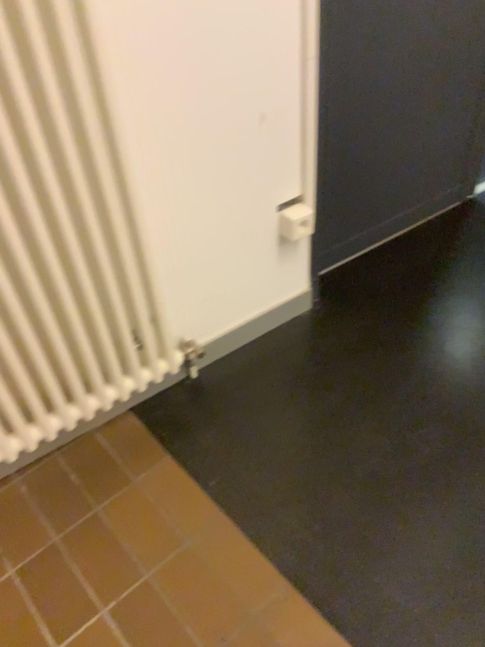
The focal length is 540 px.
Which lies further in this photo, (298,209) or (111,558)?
(298,209)

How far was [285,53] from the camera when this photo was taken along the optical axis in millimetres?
1166

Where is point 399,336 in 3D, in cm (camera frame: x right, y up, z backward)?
(46, -6, -158)

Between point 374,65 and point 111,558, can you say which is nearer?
point 111,558

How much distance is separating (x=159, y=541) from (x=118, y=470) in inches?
8.6

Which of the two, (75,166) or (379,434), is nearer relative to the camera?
(75,166)

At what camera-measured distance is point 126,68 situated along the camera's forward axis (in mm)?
995

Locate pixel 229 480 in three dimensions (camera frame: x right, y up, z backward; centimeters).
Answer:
(-3, -38, -127)

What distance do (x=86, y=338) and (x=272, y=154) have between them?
618mm

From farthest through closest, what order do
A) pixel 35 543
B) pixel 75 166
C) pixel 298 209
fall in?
pixel 298 209 > pixel 35 543 > pixel 75 166

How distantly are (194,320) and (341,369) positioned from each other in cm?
43

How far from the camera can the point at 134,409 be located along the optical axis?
146 centimetres

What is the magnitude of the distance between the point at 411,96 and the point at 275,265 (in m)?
0.68

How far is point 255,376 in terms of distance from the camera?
1.51 meters

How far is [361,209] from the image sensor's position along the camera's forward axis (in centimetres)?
179

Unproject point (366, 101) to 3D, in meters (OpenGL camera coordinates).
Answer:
(0.36, 0.62, -1.55)

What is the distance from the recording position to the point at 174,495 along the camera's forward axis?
1.26 meters

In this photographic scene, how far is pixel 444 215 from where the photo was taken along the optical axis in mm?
2031

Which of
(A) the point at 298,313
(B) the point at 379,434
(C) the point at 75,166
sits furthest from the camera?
(A) the point at 298,313

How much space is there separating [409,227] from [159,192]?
3.70 feet

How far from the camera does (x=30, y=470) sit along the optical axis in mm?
1337

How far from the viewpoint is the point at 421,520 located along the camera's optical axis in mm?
1162

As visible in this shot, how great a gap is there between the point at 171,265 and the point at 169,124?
0.34m
